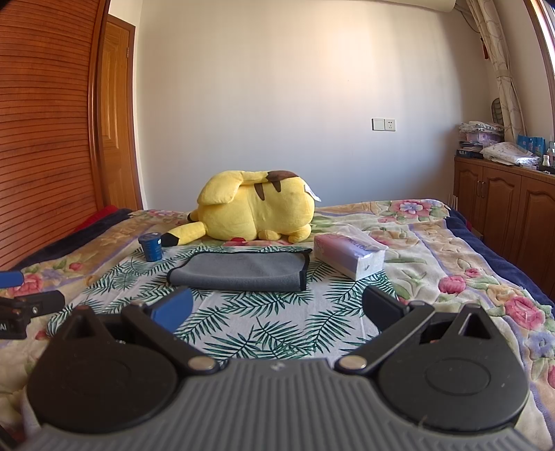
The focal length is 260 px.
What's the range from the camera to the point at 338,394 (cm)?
4.6 cm.
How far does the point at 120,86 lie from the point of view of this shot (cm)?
The point at 120,86 sits about 148.2 cm away.
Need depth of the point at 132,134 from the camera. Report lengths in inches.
Approximately 67.0 in.
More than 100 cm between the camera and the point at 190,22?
yep
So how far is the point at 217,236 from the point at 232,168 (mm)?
Best guess: 1104 mm.
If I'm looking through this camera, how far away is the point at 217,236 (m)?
Roughly 0.778 m from the viewpoint.
